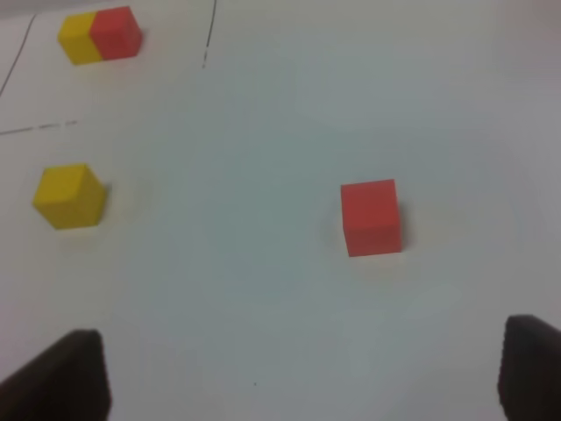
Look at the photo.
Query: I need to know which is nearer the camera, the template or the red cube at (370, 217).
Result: The red cube
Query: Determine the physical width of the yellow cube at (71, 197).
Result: 5.7 cm
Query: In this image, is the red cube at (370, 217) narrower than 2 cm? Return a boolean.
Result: False
